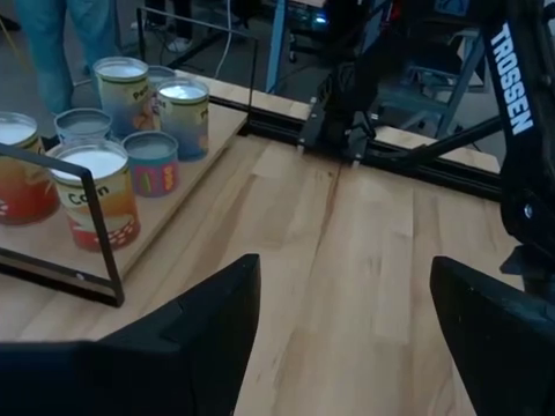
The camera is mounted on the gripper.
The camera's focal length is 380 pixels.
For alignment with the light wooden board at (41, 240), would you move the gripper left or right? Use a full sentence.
To bring the tool in line with the light wooden board at (41, 240), nudge it left.
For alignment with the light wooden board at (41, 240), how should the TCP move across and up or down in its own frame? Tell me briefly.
It's 308 millimeters left and 109 millimeters down.
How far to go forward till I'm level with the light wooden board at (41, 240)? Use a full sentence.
Projected onto the approach axis, the distance from the fingertips to the light wooden board at (41, 240) comes to 263 millimeters.
